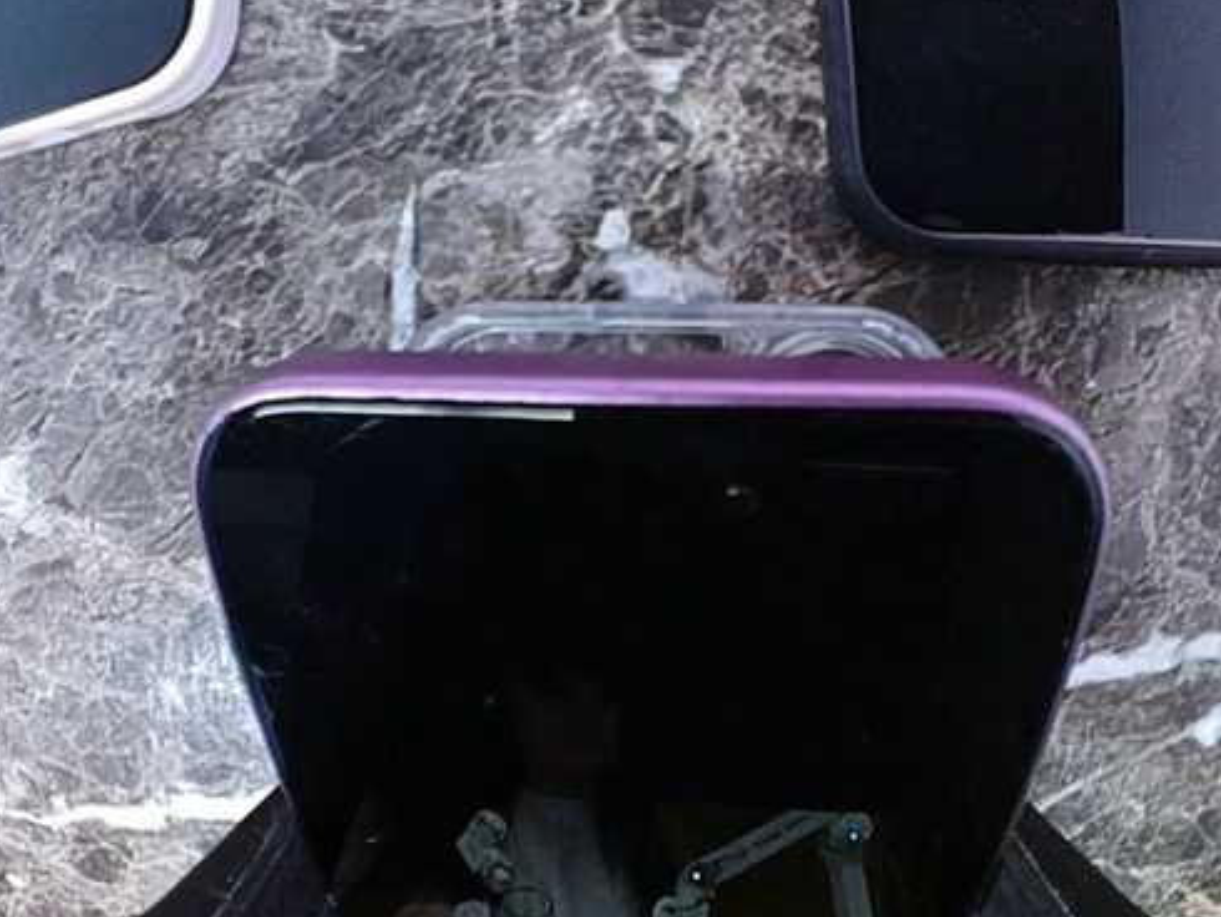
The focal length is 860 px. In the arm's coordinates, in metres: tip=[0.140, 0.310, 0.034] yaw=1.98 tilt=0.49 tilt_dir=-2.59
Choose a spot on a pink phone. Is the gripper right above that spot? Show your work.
Pink phone: pixel (654, 669)
Where the gripper would land: (642, 819)
Gap right in the image ≈ 0.004 m
Gap up in the image ≈ 0.029 m
Image right, in the arm's axes = (cos(yaw), sin(yaw)) = (cos(1.98), sin(1.98)) = (-0.398, 0.917)
Image up, in the arm's axes = (-sin(yaw), cos(yaw)) = (-0.917, -0.398)
Move = gap right × image right + gap up × image up = 0.004 × (-0.398, 0.917) + 0.029 × (-0.917, -0.398) = (-0.028, -0.008) m
Target = tip + move = (0.140, 0.310) + (-0.028, -0.008) = (0.112, 0.302) m
Length of the move = √((-0.028)² + (-0.008)²) = 0.029 m
Lined up (within 0.02 m)? 0.029 ≥ 0.02, so no
